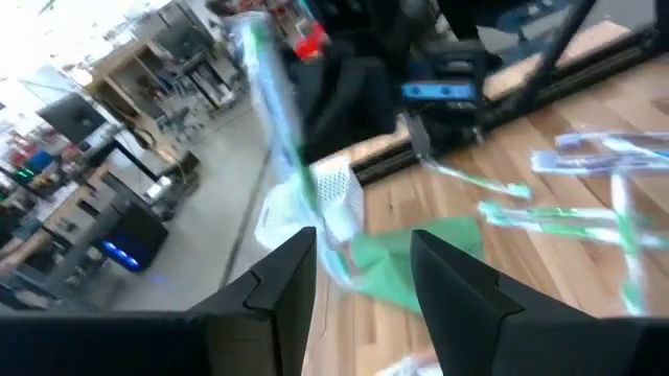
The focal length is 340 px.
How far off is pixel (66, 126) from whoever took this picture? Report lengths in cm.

328.7 centimetres

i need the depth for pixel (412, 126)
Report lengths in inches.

27.2 inches

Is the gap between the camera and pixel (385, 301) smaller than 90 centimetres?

yep

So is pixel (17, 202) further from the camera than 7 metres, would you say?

nope

